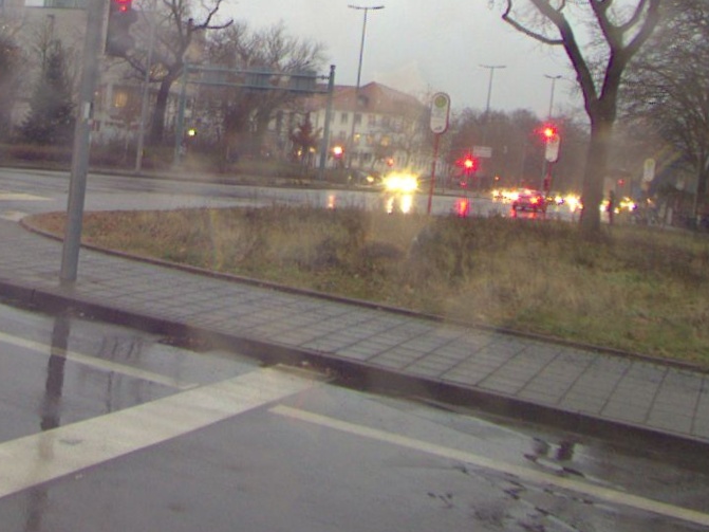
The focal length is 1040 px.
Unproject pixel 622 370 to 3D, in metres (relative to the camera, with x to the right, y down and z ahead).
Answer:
(2.33, 0.87, 10.39)

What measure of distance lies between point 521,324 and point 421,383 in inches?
126

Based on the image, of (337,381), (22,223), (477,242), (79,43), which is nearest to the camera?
(337,381)

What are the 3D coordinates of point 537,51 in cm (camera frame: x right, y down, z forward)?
(410, -483, 2543)

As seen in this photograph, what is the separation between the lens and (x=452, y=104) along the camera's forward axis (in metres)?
31.8

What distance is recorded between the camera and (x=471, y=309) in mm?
12239

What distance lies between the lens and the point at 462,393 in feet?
28.4

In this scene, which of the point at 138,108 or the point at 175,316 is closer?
the point at 175,316

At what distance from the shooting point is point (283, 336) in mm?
9422

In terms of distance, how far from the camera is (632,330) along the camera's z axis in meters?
11.9

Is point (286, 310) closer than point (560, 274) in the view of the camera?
Yes

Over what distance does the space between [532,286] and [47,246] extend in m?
6.14

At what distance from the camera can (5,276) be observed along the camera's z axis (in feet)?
34.7

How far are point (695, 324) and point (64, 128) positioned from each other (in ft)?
223

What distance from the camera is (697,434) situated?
8.36m

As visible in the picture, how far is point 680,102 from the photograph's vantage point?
60.5m

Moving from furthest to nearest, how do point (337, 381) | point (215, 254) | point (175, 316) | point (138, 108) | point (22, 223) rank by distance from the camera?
point (138, 108) → point (22, 223) → point (215, 254) → point (175, 316) → point (337, 381)

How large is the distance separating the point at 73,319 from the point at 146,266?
2808 mm

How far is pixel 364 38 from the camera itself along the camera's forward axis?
7365 centimetres

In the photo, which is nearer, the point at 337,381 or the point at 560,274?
the point at 337,381

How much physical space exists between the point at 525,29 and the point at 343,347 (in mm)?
20227

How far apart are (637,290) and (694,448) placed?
7.46m

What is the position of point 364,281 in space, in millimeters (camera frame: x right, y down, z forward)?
(68, 176, 13015)
